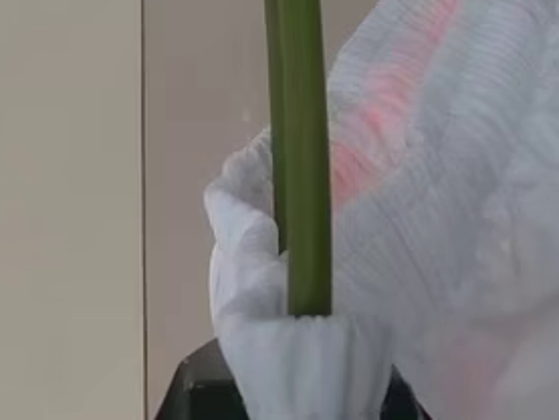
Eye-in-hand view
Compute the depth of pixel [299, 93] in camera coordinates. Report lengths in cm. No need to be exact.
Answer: 7 cm.
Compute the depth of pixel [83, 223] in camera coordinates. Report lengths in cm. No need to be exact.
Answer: 31 cm.
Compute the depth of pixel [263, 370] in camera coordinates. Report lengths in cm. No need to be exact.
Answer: 6 cm.
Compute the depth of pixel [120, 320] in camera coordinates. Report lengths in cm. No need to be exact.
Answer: 29 cm.
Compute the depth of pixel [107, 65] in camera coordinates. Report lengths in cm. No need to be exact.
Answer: 34 cm.
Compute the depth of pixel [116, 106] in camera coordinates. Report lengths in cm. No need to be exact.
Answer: 33 cm.
